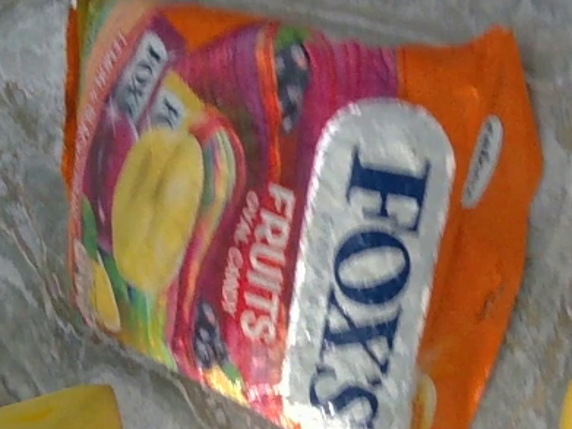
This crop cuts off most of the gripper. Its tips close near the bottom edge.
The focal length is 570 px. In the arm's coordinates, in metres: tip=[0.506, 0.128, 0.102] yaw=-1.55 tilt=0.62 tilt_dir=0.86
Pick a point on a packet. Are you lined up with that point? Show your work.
Packet: pixel (305, 251)
Spot straight below the gripper: (453, 318)
Error right in the picture ≈ -0.035 m
Error up in the picture ≈ 0.019 m
Picture right, in the arm's axes = (cos(yaw), sin(yaw)) = (cos(-1.55), sin(-1.55)) = (0.021, -1.000)
Picture up, in the arm's axes = (-sin(yaw), cos(yaw)) = (1.000, 0.021)
Move = error right * picture right + error up * picture up = -0.035 * (0.021, -1.000) + 0.019 * (1.000, 0.021) = (0.018, 0.035) m
Goal = tip + move = (0.506, 0.128) + (0.018, 0.035) = (0.524, 0.163) m
Length of the move = sqrt(0.018^2 + 0.035^2) = 0.039 m
Lined up (within 0.02 m)? 0.039 >= 0.02, so no
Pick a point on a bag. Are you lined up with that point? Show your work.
Bag: pixel (356, 265)
Spot straight below the gripper: (453, 318)
Error right in the picture ≈ -0.021 m
Error up in the picture ≈ 0.014 m
Picture right, in the arm's axes = (cos(yaw), sin(yaw)) = (cos(-1.55), sin(-1.55)) = (0.021, -1.000)
Picture up, in the arm's axes = (-sin(yaw), cos(yaw)) = (1.000, 0.021)
Move = error right * picture right + error up * picture up = -0.021 * (0.021, -1.000) + 0.014 * (1.000, 0.021) = (0.014, 0.021) m
Goal = tip + move = (0.506, 0.128) + (0.014, 0.021) = (0.520, 0.149) m
Length of the move = sqrt(0.014^2 + 0.021^2) = 0.025 m
Lined up (within 0.02 m)? 0.025 >= 0.02, so no
